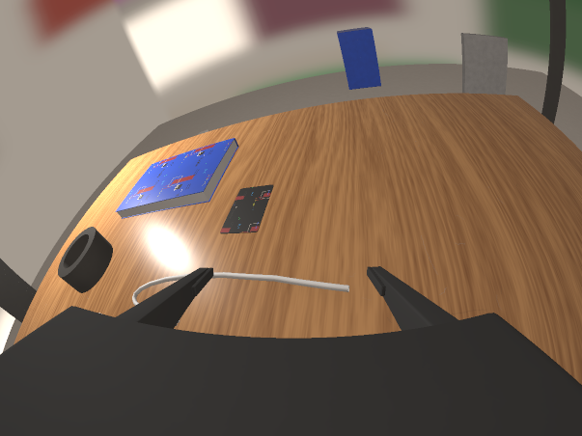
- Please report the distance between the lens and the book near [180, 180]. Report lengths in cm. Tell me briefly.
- Around 39.7 centimeters.
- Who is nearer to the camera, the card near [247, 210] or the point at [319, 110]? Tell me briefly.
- I'd say the card near [247, 210].
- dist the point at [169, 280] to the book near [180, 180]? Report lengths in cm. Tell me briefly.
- 19.9 centimeters or so.
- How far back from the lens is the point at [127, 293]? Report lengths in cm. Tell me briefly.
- Roughly 27.2 centimeters.
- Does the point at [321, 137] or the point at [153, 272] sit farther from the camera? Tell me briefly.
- The point at [321, 137] is farther.
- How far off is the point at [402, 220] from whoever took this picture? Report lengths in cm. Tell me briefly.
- Approximately 23.4 centimeters.
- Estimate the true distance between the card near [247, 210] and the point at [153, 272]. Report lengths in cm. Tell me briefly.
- About 15.2 centimeters, straight-line.
